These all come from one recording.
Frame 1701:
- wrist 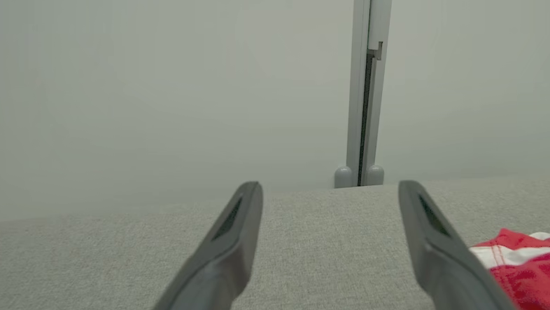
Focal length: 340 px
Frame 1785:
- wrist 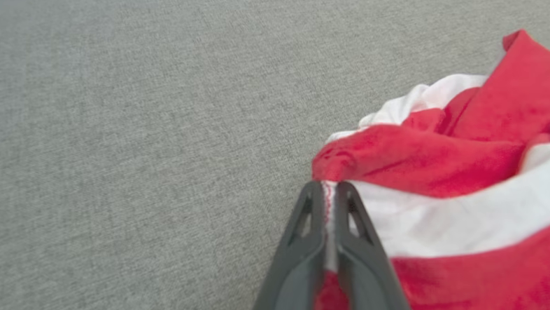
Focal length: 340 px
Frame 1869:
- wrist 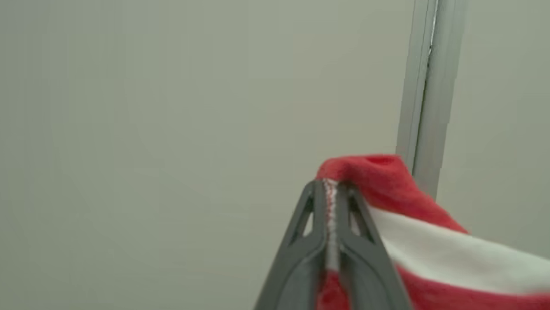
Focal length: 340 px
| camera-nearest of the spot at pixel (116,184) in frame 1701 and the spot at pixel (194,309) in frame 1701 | the spot at pixel (194,309) in frame 1701 |
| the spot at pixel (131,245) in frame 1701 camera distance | 35 cm |
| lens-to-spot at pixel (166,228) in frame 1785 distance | 15 cm |
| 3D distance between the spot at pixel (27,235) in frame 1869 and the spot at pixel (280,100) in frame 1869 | 39 cm |
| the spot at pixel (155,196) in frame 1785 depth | 16 cm |
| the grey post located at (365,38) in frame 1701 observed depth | 65 cm |
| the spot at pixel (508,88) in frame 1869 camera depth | 46 cm |
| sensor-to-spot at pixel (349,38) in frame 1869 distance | 46 cm |
